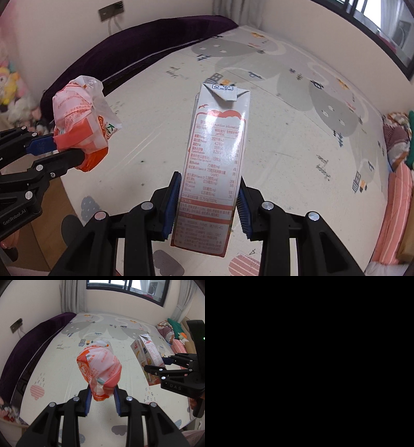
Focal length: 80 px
Give me the range from the camera to the spot at pixel (75, 310). Reply in plain English.
Answer: Roughly 1176 mm.
Please report the distance between the lens and the play mat located at (59, 362). Reply in plain English.
Answer: It's roughly 571 mm from the lens.
What's the z-distance of the spot at pixel (166, 400) from the camera? Reply in plain English.
Answer: Depth: 435 mm.
